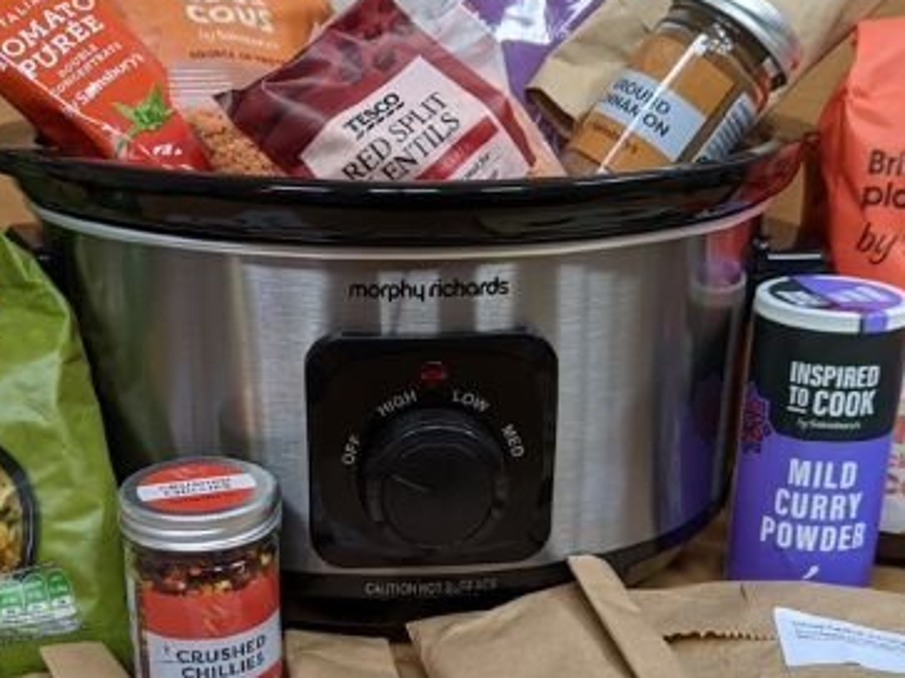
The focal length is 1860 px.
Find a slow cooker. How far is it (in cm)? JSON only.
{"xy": [422, 357], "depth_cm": 65.1}
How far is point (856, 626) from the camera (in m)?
0.681
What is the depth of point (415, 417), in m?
0.656
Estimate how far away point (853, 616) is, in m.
0.685
